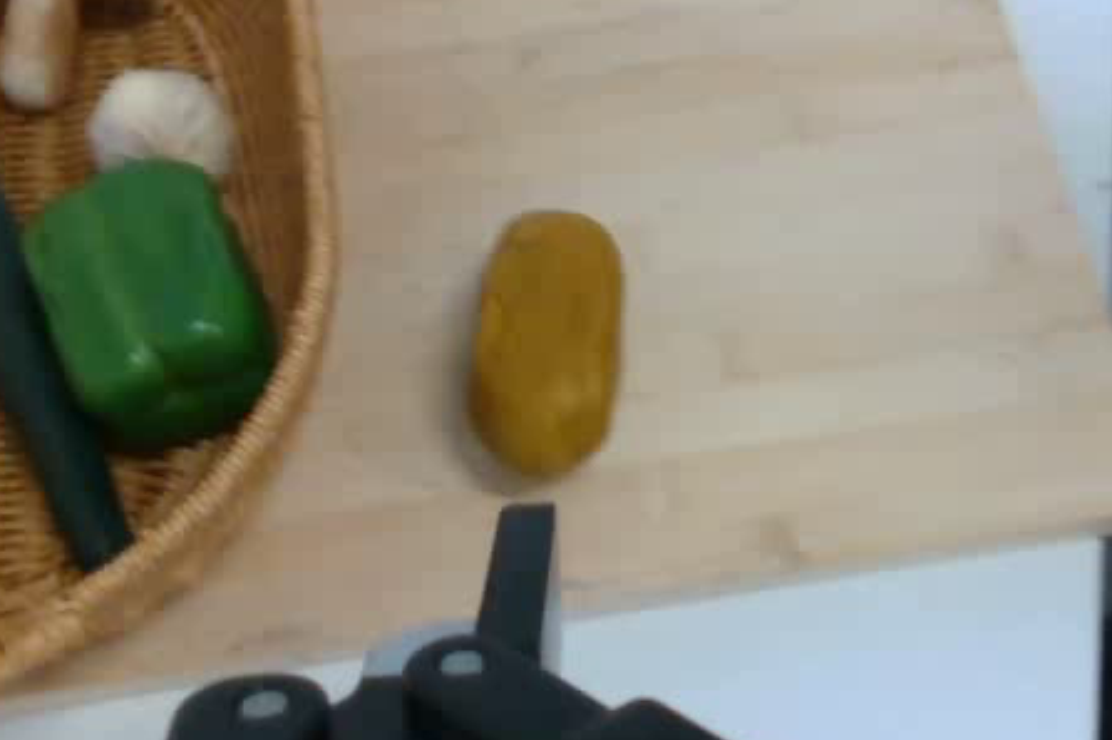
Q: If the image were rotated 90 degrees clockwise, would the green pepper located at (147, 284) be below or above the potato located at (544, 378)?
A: Above.
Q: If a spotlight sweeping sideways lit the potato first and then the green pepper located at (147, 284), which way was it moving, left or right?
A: Left.
